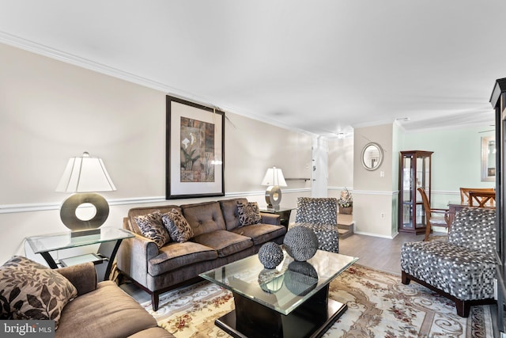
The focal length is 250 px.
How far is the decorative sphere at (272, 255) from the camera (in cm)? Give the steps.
Edges: (270, 241), (270, 269)
True size ~ 23.1 cm
Size in the image = 269 - 241 = 28 px
Depth = focal length * true size / size in the image = 250 * 23.1 / 28 = 206.2 cm
